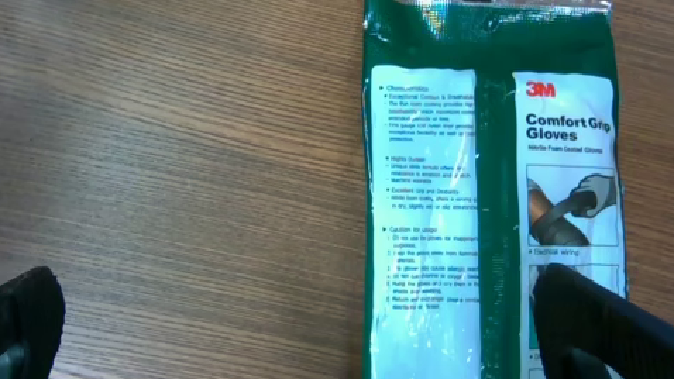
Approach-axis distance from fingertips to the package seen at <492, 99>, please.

approx. 14.2 cm

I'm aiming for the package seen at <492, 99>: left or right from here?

right

